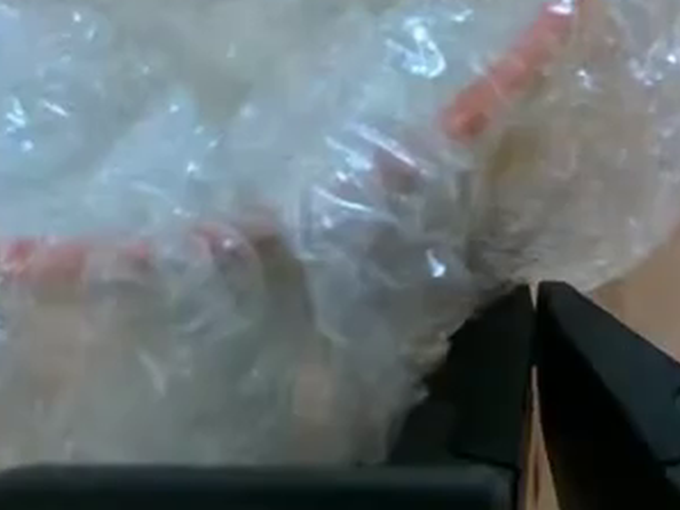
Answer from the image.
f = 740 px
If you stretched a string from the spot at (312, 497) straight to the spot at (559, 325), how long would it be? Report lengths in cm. The estimated distance from the spot at (559, 325) to the spot at (312, 497) is 5.6 centimeters.
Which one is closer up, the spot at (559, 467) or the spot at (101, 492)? Comparing how far the spot at (559, 467) and the spot at (101, 492) are from the camera, the nearer is the spot at (101, 492).
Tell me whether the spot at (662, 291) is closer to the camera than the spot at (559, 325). No
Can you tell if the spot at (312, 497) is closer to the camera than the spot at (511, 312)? Yes
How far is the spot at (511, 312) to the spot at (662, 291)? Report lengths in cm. The Euclidean distance from the spot at (511, 312) to the spot at (662, 291) measures 6.6 centimeters.
